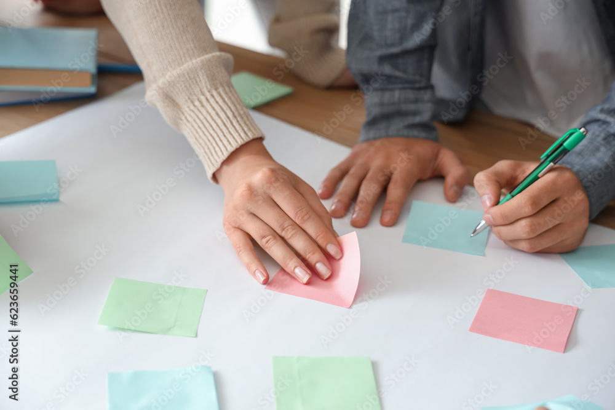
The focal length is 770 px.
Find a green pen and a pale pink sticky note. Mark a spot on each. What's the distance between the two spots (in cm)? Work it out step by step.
Green pen: pixel (542, 166), depth ≈ 64.2 cm
Pale pink sticky note: pixel (524, 319), depth ≈ 59.6 cm
Difference in the image plane ≈ 12.5 cm
Depth difference = 64.2 − 59.6 = 4.6 cm
Total distance = √(difference in the image plane² + depth difference²) = √(12.5² + 4.6²) = 13.3 cm
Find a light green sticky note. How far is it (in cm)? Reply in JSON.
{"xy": [154, 307], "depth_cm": 59.2}
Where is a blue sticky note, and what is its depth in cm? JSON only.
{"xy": [444, 228], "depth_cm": 68.6}
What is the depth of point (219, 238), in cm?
66.7
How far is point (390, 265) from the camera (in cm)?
64.2
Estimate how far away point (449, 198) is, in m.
0.72
